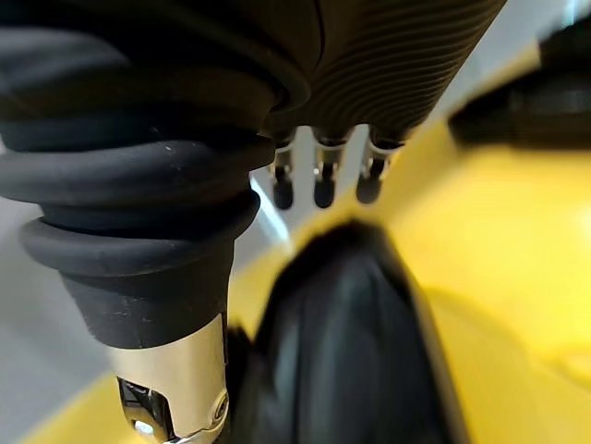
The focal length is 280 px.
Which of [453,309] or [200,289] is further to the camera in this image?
[453,309]

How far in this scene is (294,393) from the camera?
0.536ft

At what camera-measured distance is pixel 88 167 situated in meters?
0.051

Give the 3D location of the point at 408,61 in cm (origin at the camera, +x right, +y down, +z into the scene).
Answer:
(2.9, -4.2, 6.8)

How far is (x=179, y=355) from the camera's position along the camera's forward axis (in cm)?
7.8

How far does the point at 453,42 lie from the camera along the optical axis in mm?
64

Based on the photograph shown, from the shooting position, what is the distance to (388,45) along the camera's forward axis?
63mm

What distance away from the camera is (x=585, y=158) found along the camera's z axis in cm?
21.9

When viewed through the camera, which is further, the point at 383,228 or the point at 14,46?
the point at 383,228

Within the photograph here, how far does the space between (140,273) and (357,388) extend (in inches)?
5.97

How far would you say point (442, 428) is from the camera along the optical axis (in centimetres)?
13.9

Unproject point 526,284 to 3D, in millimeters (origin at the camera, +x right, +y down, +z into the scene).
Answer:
(173, 37, 202)

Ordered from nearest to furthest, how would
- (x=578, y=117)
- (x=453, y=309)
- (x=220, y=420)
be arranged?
(x=220, y=420)
(x=578, y=117)
(x=453, y=309)

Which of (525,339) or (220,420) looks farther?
(525,339)

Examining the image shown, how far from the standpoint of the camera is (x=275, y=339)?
199 millimetres

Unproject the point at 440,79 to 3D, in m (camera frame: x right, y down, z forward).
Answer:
(0.041, -0.041, 0.075)

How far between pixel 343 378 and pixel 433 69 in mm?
160

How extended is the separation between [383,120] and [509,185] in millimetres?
218

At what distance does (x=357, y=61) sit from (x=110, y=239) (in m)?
0.071

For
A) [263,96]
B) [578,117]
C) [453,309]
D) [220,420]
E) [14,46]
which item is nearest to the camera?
[14,46]

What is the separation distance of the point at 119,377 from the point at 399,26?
11.1cm

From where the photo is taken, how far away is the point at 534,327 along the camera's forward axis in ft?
0.616

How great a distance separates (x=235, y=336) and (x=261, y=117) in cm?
19.0
